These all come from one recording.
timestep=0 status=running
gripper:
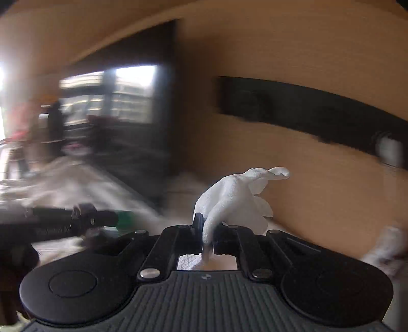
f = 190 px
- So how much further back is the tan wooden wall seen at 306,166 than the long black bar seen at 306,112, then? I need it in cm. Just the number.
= 4.8
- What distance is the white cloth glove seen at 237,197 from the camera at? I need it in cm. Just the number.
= 12.4
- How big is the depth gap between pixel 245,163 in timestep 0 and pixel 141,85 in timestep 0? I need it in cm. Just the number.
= 6.2
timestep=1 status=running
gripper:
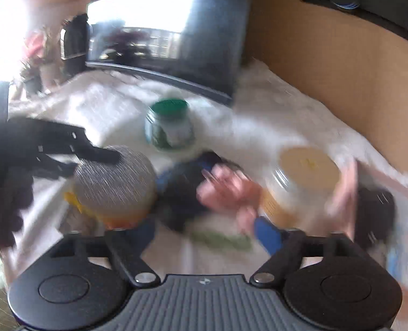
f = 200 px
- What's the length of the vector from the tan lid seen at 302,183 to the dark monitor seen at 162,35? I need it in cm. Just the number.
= 39.7
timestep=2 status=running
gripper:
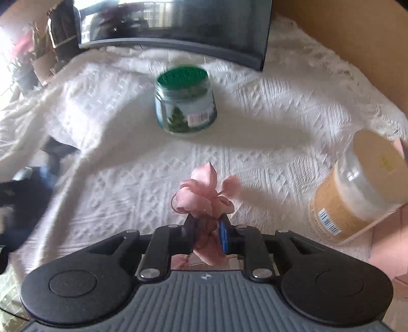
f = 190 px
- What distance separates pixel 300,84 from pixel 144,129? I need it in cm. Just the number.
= 24.8
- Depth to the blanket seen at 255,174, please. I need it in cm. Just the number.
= 22.8
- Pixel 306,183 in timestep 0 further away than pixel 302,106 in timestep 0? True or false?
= True.
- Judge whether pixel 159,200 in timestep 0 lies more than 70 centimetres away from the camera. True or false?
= False.
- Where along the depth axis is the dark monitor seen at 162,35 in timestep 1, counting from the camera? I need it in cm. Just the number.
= 36.0
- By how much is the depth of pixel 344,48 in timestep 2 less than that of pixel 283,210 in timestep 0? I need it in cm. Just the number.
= 19.9
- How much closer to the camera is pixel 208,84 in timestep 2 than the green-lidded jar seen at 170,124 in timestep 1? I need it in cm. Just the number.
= 8.0
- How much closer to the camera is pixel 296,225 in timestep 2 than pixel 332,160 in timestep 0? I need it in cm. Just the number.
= 10.8
